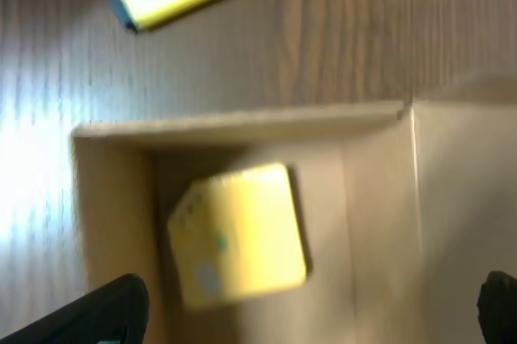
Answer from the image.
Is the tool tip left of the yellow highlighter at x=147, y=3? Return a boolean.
False
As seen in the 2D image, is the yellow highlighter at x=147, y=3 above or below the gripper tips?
Above.
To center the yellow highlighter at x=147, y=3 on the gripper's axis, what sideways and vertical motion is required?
Left: 10 cm; up: 8 cm.
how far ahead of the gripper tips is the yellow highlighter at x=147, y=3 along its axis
16 cm.
